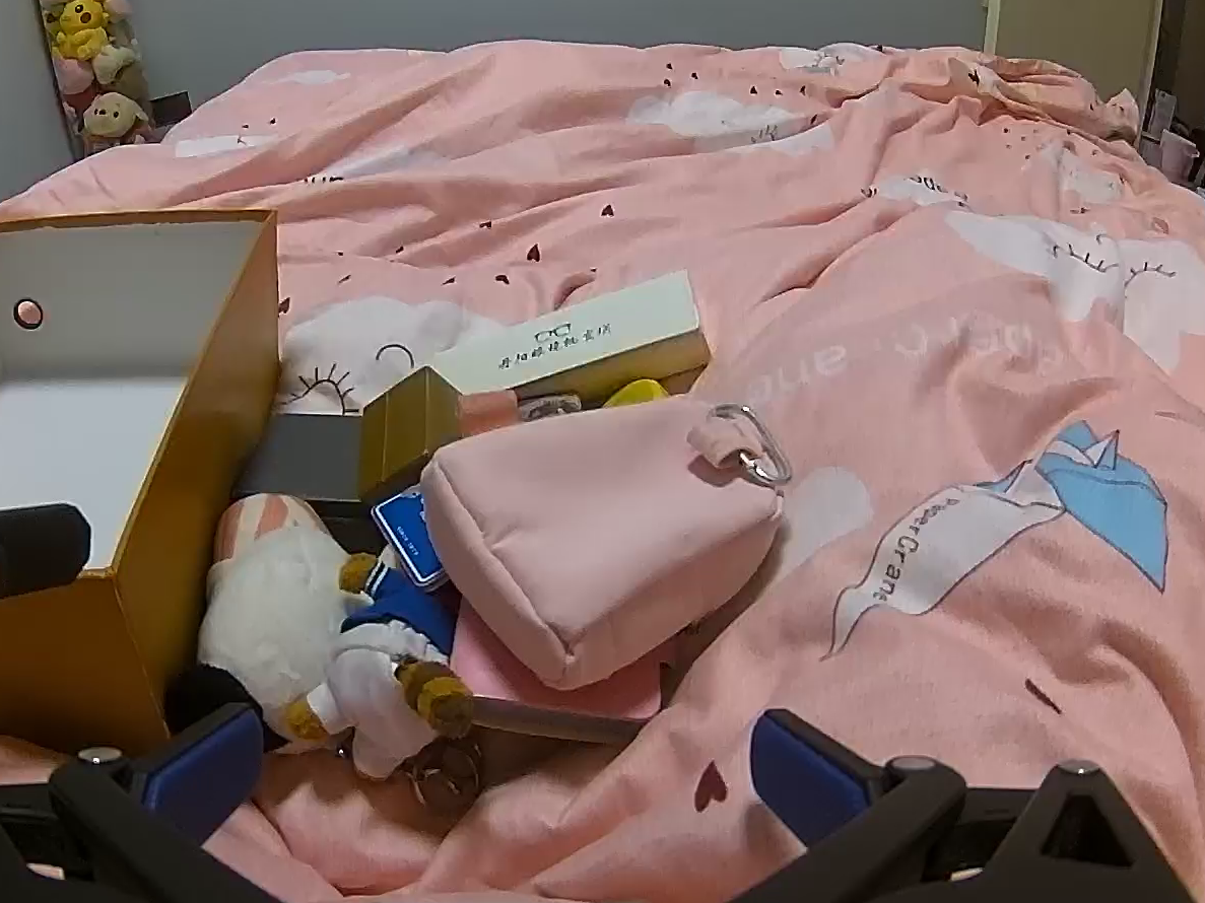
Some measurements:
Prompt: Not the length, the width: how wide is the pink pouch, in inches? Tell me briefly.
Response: Something like 4.7in.

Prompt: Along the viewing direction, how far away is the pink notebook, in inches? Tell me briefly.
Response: Looks like 9.5in.

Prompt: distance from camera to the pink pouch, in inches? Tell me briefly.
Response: 9.1in from the camera.

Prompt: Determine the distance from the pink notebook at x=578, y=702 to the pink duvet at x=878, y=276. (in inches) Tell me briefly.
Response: Best guess: 10.6in.

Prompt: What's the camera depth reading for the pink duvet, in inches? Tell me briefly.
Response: Close to 13.4in.

